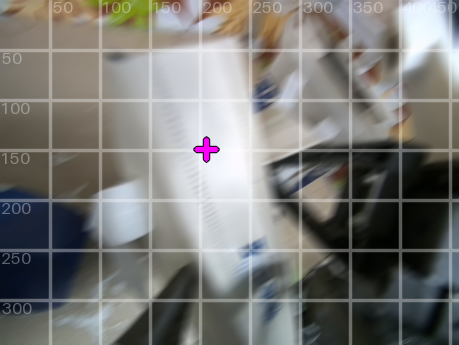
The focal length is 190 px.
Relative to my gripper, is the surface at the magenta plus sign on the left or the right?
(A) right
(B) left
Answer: B
